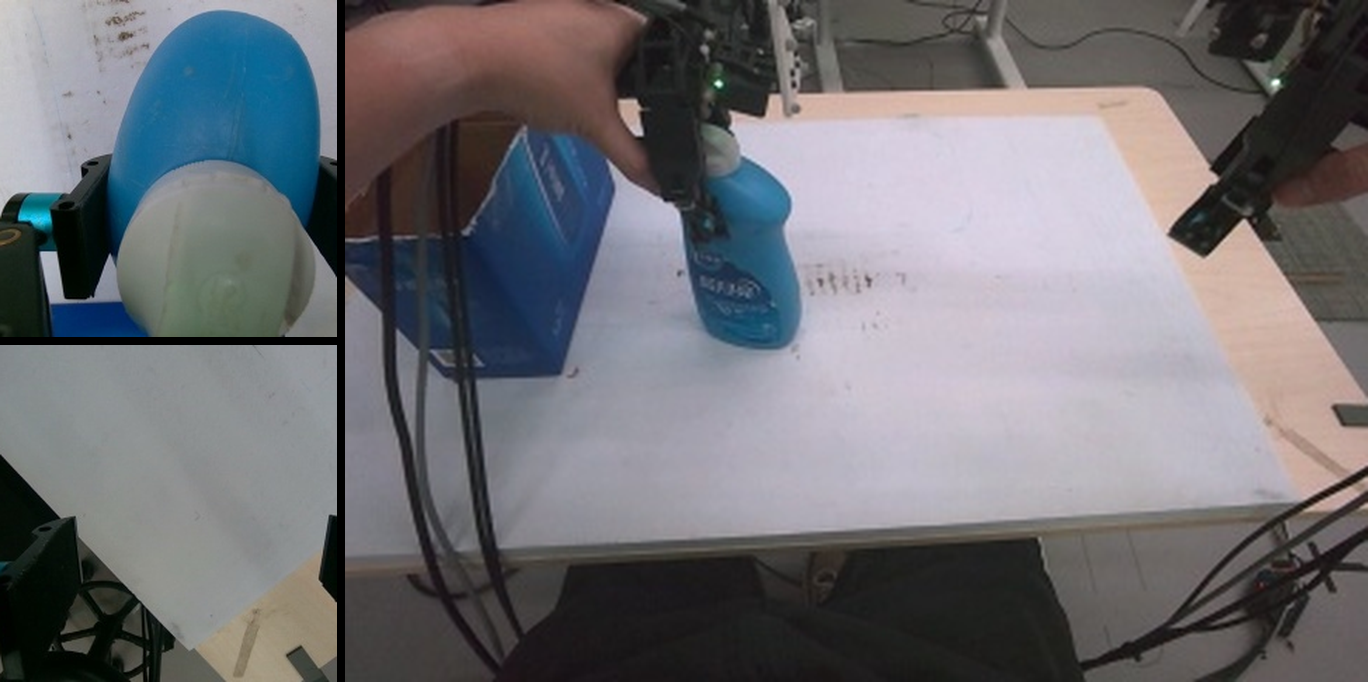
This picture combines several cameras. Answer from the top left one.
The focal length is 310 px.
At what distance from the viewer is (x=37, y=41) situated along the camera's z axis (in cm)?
22.6

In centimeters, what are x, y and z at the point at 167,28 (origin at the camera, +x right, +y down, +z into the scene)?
(0.0, -9.9, 21.6)

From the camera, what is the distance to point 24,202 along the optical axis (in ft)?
0.282

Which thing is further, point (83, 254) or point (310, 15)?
point (310, 15)

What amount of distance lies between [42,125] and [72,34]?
72 millimetres

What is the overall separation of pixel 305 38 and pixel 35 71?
0.648 ft

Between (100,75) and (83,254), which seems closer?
(83,254)

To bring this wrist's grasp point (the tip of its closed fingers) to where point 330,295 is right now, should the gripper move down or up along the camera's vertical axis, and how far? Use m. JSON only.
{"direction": "down", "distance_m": 0.105}

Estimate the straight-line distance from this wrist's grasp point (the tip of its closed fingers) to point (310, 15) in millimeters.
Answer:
169

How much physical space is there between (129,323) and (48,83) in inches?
7.95

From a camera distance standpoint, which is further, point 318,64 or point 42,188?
point 42,188

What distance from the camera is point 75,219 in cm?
7.6

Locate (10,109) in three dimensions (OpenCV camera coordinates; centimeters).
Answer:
(-12.1, -4.6, 24.1)

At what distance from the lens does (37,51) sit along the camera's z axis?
0.228m

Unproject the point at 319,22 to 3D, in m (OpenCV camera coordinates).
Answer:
(0.105, -0.102, 0.206)

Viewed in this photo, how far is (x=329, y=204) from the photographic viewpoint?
90 millimetres

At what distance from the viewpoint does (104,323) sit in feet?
0.838

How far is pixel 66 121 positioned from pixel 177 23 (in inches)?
4.35

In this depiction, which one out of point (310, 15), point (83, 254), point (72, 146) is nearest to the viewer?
point (83, 254)

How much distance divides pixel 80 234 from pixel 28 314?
28 millimetres

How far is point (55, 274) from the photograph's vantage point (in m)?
0.278

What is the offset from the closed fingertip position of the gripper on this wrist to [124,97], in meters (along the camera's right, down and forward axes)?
(-0.048, -0.061, 0.118)

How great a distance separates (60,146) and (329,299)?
265 mm

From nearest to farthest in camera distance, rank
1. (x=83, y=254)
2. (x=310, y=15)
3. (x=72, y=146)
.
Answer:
(x=83, y=254)
(x=310, y=15)
(x=72, y=146)

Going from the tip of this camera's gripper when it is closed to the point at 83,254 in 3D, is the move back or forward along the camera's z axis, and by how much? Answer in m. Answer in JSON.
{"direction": "back", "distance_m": 0.034}

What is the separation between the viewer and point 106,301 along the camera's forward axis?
0.921 ft

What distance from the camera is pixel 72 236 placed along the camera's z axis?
78mm
